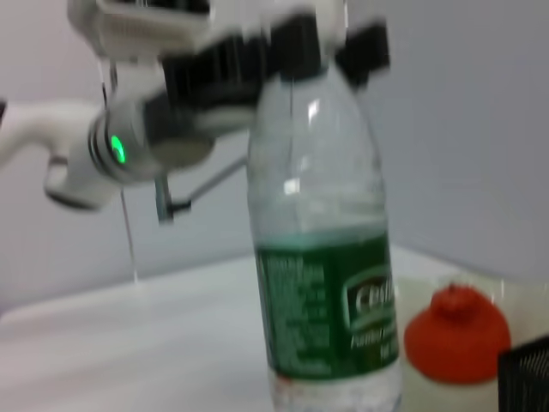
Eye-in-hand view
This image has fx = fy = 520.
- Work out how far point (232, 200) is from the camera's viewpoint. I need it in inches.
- 34.5 inches
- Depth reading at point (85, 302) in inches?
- 29.3 inches
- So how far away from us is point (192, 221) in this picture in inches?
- 33.8 inches
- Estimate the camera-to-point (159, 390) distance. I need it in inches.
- 19.1 inches
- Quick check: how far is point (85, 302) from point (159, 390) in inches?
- 12.2 inches
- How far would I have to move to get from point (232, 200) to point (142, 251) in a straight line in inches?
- 6.6 inches
